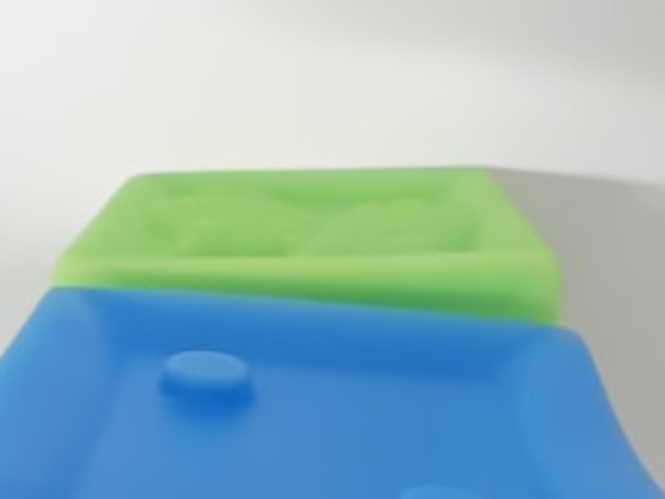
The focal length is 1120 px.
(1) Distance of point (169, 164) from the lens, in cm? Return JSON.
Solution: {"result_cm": 16.3}
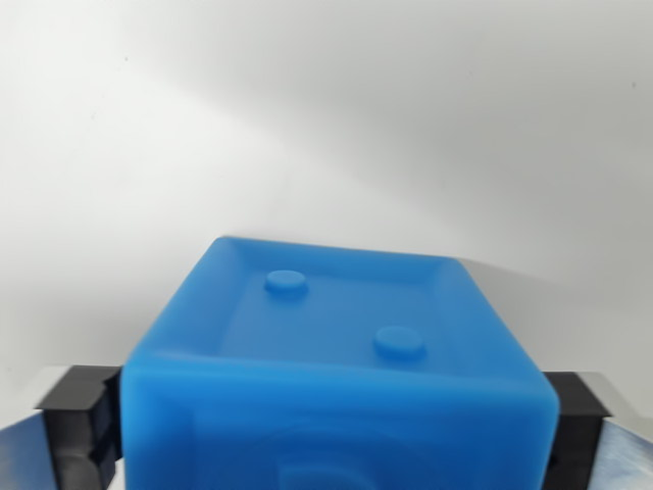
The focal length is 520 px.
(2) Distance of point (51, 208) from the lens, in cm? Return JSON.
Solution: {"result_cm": 11.3}
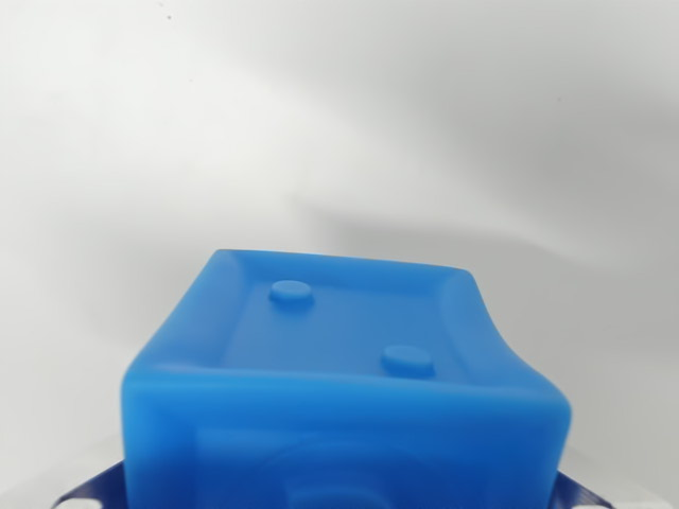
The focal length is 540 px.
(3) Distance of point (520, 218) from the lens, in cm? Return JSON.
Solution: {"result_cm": 15.9}
